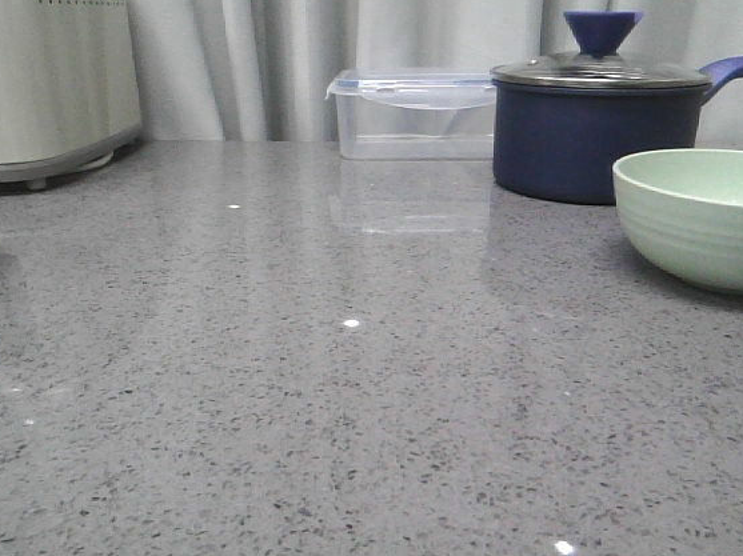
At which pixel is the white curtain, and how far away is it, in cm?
(215, 66), 78.8 cm
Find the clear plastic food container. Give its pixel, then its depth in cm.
(359, 92), 61.9 cm
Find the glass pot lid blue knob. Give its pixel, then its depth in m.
(603, 32), 0.502 m
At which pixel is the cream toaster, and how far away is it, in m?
(55, 90), 0.519 m
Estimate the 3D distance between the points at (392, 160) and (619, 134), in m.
0.24
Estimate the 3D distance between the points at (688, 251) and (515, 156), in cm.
22.6
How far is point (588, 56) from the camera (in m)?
0.52
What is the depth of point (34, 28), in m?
0.49
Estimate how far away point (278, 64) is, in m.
0.81
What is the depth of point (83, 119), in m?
0.56
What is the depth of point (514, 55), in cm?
72.2
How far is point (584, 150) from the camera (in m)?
0.48
